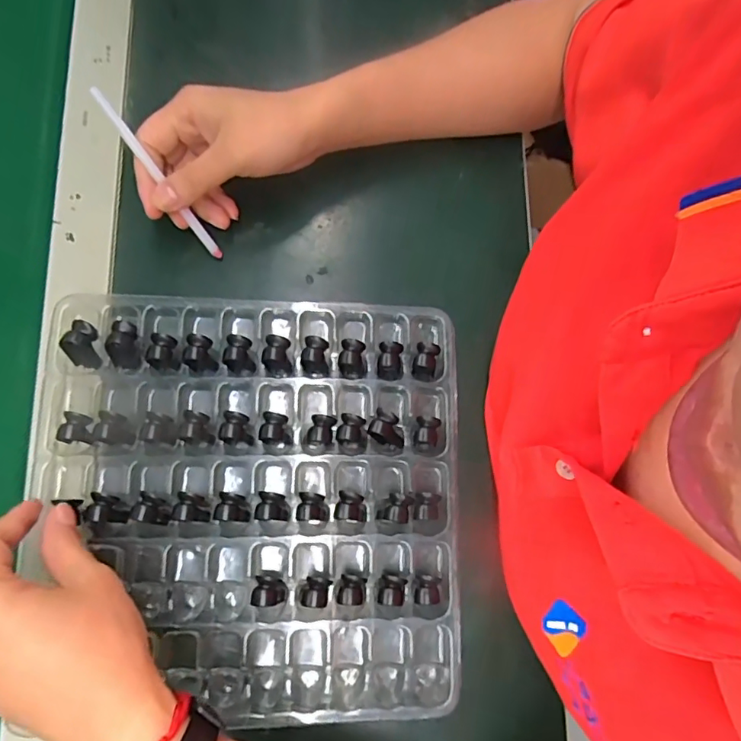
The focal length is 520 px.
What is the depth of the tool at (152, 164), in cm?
33.3
